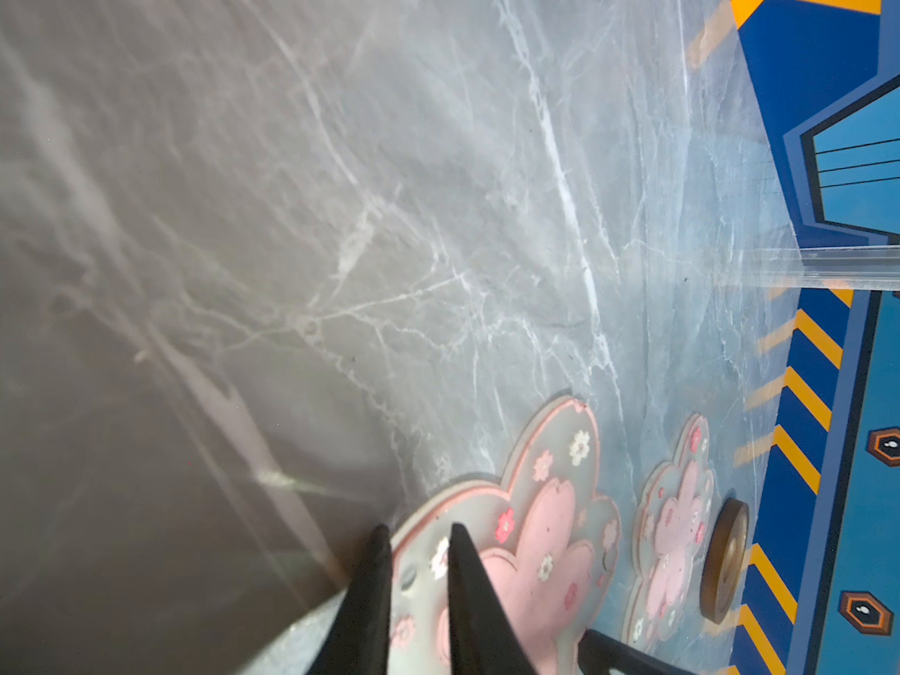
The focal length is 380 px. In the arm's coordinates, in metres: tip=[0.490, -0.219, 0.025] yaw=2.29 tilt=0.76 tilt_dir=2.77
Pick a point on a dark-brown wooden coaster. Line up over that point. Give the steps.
Dark-brown wooden coaster: at (725, 561)
Going straight down, the gripper lands at: (398, 533)
Gap right in the image ≈ 0.367 m
Gap up in the image ≈ -0.185 m
Image right, in the arm's axes = (cos(yaw), sin(yaw)) = (cos(2.29), sin(2.29)) = (-0.659, 0.752)
Image up, in the arm's axes = (-sin(yaw), cos(yaw)) = (-0.752, -0.659)
Move = gap right × image right + gap up × image up = 0.367 × (-0.659, 0.752) + (-0.185) × (-0.752, -0.659) = (-0.103, 0.398) m
Goal = tip + move = (0.490, -0.219) + (-0.103, 0.398) = (0.387, 0.179) m
Distance to move = √((-0.103)² + 0.398²) = 0.411 m
Lined up before the move (within 0.02 m)? 0.411 ≥ 0.02, so no
